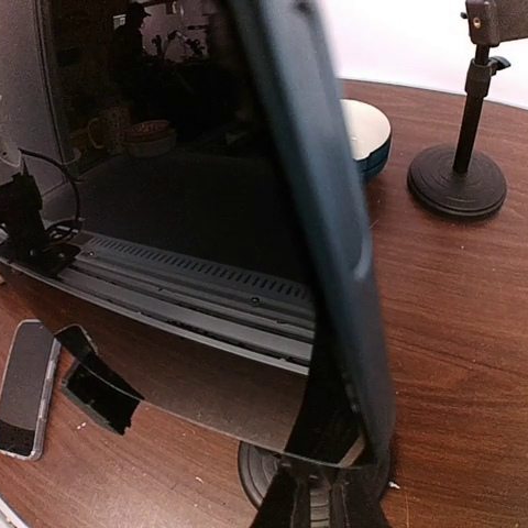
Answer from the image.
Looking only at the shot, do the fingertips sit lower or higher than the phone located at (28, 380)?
The fingertips are lower in the shot.
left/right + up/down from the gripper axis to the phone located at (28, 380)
Move 29.3 cm left and 14.0 cm down.
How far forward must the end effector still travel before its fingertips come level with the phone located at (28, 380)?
15.4 cm forward.
